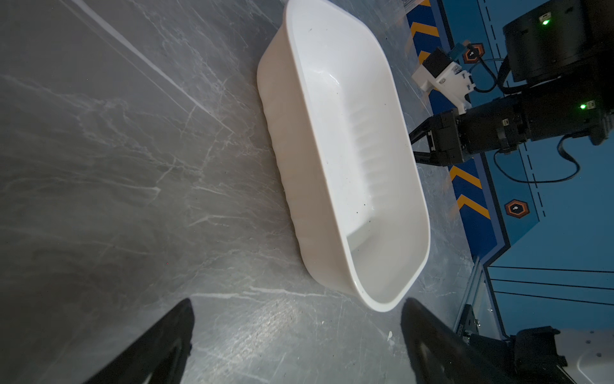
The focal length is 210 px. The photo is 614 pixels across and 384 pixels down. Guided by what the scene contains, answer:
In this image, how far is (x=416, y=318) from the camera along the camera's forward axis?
0.087m

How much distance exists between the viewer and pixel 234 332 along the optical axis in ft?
0.491

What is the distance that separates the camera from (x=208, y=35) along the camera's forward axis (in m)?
0.176

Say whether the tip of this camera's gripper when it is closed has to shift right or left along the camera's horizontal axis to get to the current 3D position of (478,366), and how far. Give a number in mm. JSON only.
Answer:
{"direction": "right", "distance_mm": 50}

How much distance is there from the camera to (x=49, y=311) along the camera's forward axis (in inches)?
3.89

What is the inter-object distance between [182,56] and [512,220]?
746mm

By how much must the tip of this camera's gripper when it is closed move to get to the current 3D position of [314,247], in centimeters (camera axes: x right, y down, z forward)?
(0.9, -0.7, 7.6)

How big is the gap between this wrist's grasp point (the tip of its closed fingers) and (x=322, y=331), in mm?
129

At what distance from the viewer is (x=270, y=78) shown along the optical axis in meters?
0.173

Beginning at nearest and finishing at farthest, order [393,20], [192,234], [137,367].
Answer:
1. [137,367]
2. [192,234]
3. [393,20]

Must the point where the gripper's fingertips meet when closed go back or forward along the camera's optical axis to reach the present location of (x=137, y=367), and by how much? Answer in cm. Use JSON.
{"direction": "back", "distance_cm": 3.5}

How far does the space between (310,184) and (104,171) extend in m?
0.123

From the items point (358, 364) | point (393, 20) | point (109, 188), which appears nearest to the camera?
point (109, 188)

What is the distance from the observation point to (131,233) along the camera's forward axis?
0.123 m

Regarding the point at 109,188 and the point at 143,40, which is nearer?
the point at 109,188

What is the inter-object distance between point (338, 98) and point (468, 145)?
0.179 metres

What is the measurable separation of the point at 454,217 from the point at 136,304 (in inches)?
24.32

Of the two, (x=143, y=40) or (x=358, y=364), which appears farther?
(x=358, y=364)

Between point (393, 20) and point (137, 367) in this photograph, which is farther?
point (393, 20)

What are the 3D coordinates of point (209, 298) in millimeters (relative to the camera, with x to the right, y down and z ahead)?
(-62, 68, 143)

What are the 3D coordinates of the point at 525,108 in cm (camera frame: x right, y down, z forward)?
(25.3, -8.6, 24.4)

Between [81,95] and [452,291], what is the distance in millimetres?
583

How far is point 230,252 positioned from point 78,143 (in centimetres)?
10.3

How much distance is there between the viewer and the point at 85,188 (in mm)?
114

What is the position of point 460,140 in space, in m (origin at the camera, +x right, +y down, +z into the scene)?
(0.206, -0.059, 0.280)

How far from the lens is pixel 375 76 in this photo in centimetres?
26.1

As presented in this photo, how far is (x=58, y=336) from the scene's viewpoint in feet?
0.325
